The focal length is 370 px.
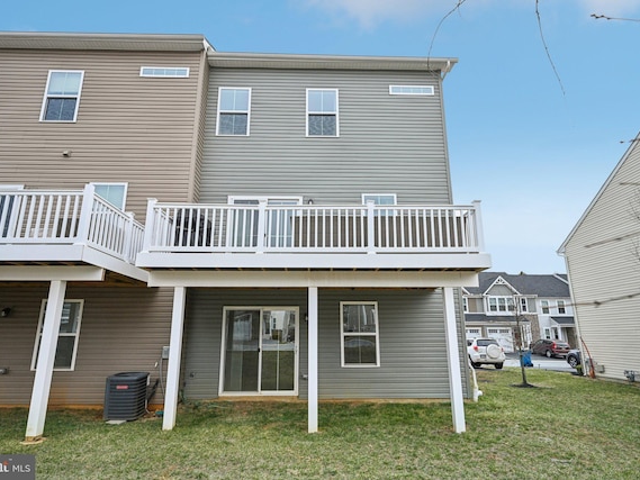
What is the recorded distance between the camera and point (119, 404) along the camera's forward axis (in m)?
6.47

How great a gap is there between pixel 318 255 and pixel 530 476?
3.95 m

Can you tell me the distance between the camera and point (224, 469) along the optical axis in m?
4.48

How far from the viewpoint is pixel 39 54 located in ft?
28.7

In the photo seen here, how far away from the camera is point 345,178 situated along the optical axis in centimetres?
895

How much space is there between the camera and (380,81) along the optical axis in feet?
31.5

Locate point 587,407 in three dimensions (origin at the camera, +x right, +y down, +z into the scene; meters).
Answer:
(5.56, 3.48, 7.62)

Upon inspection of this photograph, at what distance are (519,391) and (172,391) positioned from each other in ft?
27.7

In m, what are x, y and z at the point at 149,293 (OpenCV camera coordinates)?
(-3.65, 1.15, 7.77)

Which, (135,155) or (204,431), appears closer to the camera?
(204,431)

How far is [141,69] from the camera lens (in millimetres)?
8857

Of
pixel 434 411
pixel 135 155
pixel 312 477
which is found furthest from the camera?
pixel 135 155

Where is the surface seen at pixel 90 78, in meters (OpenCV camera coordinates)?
(-5.51, -3.89, 8.74)

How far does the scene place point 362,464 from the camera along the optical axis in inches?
182

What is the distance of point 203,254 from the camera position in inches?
236

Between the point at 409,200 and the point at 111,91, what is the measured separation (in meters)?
7.60

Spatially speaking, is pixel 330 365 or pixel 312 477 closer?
pixel 312 477

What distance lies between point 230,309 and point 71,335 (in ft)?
10.7

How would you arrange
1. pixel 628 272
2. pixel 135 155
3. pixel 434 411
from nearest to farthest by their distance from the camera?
1. pixel 434 411
2. pixel 135 155
3. pixel 628 272

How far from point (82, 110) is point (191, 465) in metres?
8.14

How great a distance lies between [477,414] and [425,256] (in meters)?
3.35

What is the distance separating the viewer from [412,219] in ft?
21.5
